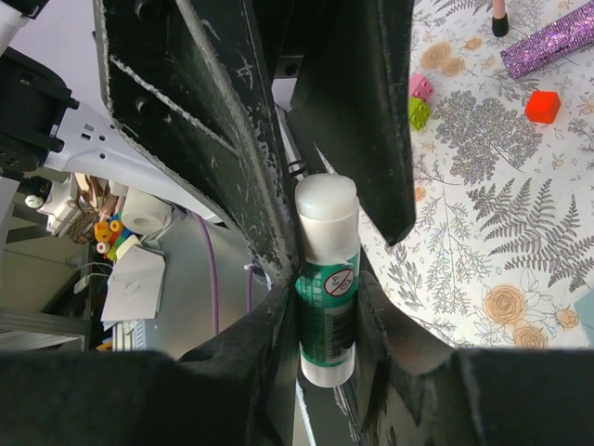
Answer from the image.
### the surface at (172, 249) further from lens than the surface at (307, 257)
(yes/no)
Yes.

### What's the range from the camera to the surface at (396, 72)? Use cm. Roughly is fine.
Its depth is about 12cm.

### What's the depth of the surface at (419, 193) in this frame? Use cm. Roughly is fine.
Approximately 50cm.

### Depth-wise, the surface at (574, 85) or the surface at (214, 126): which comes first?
Closer: the surface at (214, 126)

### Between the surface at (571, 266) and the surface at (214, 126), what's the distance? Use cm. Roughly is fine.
I'd say 38cm.

